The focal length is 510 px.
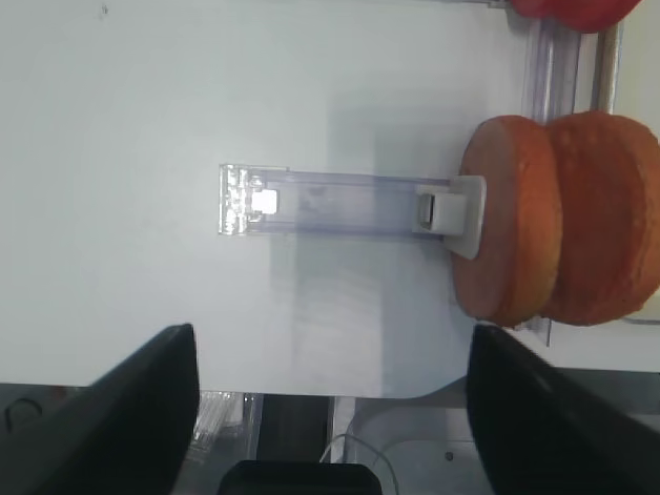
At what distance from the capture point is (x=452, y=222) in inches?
9.69

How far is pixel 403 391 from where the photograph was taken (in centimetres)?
30.7

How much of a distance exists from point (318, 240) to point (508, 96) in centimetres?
13.1

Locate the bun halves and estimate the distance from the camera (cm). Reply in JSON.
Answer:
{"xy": [559, 233], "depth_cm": 19.3}

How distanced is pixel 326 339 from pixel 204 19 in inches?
7.41

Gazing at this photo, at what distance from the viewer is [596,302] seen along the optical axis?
22.1cm

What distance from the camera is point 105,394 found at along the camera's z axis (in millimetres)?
86

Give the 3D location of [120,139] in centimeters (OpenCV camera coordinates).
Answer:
(-11.3, -5.9, 27.8)

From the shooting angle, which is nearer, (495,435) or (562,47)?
(495,435)

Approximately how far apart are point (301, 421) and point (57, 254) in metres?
0.169

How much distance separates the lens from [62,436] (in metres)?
0.074

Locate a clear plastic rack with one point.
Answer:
(338,202)

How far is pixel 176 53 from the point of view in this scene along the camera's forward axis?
10.72 inches

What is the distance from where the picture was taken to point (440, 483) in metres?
0.548

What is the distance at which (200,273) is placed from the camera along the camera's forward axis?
29.1 cm

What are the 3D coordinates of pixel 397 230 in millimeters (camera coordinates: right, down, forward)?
(38, -10, 290)

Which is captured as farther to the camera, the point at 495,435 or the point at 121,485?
the point at 495,435

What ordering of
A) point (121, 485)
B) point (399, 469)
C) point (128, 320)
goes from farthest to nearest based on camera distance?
1. point (399, 469)
2. point (128, 320)
3. point (121, 485)

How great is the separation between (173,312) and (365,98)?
16.1cm
